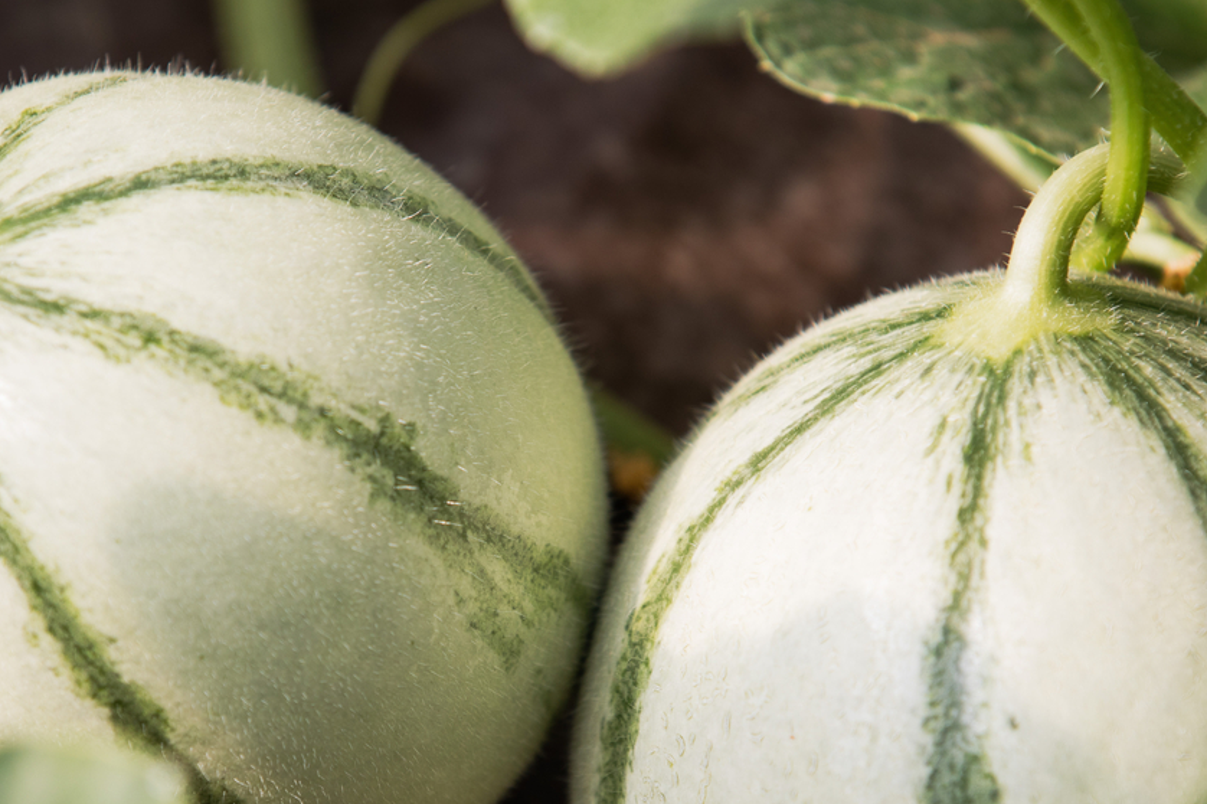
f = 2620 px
<question>Please compare the large green leaf at pixel (x=935, y=54) and the melon at pixel (x=949, y=735) and say which is nearer to the camera.</question>
<answer>the melon</answer>
<question>Find the distance between the hairy stem at pixel (x=1125, y=113) and the camera. Answer in cm.</question>
<answer>37.9 cm</answer>
<question>Can you estimate how far the hairy stem at pixel (x=1125, y=113) is from the melon at pixel (x=949, y=735), in cm?</question>
<answer>9.5 cm</answer>
